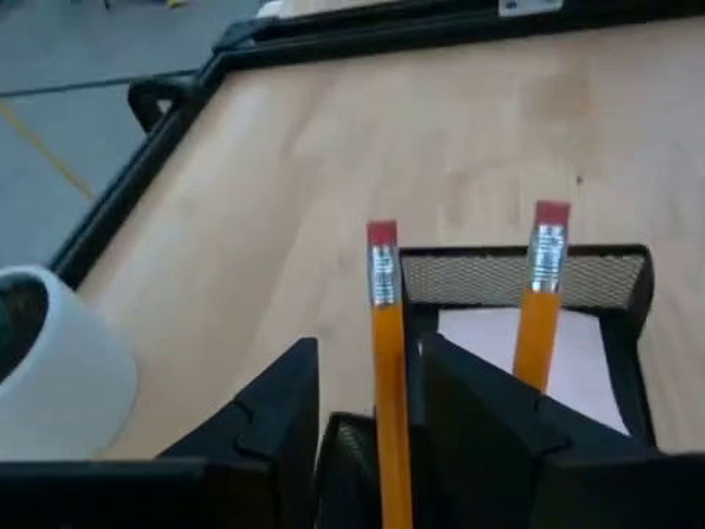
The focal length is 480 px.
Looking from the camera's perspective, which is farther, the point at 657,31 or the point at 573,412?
the point at 657,31

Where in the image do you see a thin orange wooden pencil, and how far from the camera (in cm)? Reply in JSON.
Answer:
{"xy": [384, 366], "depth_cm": 11.4}

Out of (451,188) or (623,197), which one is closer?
(623,197)

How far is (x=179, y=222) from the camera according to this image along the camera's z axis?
0.356m

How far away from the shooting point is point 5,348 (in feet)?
0.699

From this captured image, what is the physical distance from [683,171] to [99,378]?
1.125ft

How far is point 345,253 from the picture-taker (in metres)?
0.299

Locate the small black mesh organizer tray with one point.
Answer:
(519, 275)

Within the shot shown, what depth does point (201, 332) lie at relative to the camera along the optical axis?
0.924 feet

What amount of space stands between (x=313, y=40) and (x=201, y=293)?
300 mm

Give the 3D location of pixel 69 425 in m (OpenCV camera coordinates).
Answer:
(-0.139, 0.079, 0.223)

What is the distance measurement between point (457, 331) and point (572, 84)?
9.41 inches

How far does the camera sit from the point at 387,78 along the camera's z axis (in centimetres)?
42.3

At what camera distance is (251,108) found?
0.443 m

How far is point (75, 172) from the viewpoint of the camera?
2.137 metres

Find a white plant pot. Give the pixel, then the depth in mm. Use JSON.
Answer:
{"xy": [9, 373], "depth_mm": 206}

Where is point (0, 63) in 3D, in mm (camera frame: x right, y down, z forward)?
(-2675, -1527, 3425)

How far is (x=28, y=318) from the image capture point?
225 mm

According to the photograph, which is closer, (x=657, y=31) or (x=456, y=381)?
(x=456, y=381)

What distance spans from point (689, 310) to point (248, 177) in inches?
11.58
